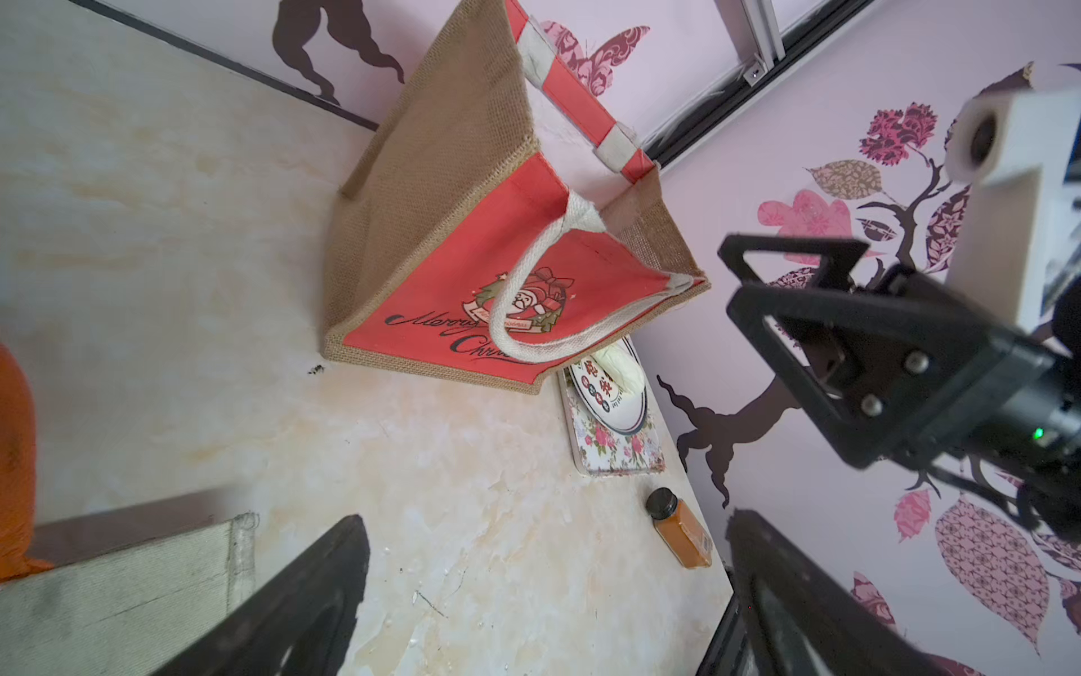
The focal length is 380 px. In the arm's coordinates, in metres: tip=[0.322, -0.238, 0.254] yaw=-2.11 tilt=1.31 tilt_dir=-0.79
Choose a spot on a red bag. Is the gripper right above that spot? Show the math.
Red bag: pixel (513, 280)
Where the gripper would land: (263, 626)
Offset right in the image ~ 0.024 m
Offset up in the image ~ 0.153 m
Image right, in the arm's axes = (cos(yaw), sin(yaw)) = (cos(-2.11), sin(-2.11)) = (-0.513, -0.858)
Image up, in the arm's axes = (-sin(yaw), cos(yaw)) = (0.858, -0.513)
Move = offset right * image right + offset up * image up = 0.024 * (-0.513, -0.858) + 0.153 * (0.858, -0.513) = (0.119, -0.099) m
Target = tip + move = (0.322, -0.238) + (0.119, -0.099) = (0.441, -0.337) m
Distance to move = sqrt(0.119**2 + (-0.099)**2) = 0.155 m
Lined up (within 0.02 m)? 0.155 >= 0.02, so no
